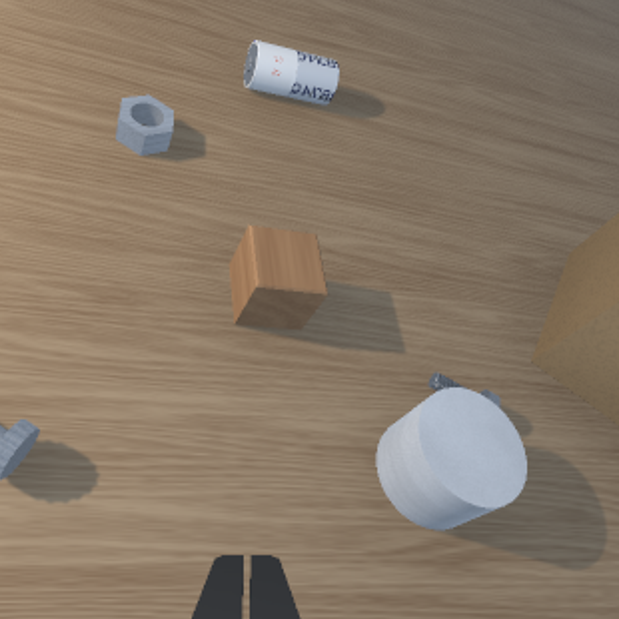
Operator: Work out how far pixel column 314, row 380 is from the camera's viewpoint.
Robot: around 26.5 cm
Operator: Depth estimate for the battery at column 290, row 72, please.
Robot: around 34.2 cm
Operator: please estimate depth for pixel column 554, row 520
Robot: around 27.6 cm
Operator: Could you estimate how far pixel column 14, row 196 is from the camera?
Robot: around 25.4 cm
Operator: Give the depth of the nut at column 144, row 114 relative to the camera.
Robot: around 30.1 cm
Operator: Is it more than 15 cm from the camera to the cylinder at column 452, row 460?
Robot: yes
